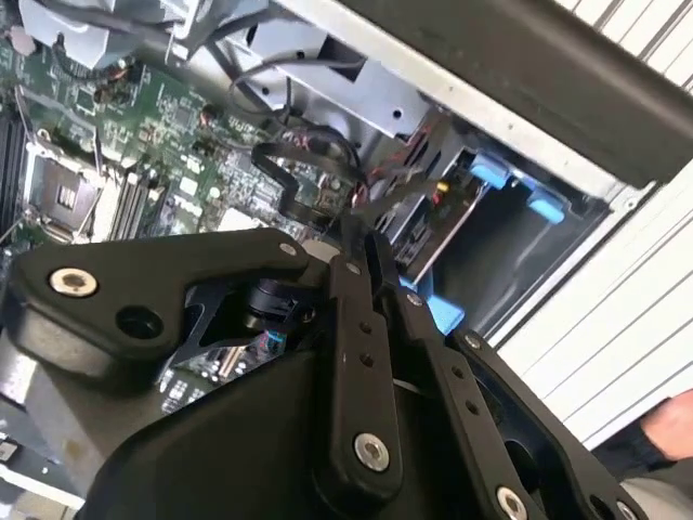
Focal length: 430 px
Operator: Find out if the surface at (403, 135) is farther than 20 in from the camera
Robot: no
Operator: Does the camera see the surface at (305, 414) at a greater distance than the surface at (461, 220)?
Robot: no
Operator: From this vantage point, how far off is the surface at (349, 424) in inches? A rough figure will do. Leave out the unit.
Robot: 3
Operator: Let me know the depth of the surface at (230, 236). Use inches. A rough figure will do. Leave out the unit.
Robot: 4
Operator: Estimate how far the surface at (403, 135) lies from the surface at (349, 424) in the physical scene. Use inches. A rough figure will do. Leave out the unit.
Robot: 8
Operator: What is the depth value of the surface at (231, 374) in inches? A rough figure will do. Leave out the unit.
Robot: 18
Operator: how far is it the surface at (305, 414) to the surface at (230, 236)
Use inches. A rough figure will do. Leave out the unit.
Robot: 2
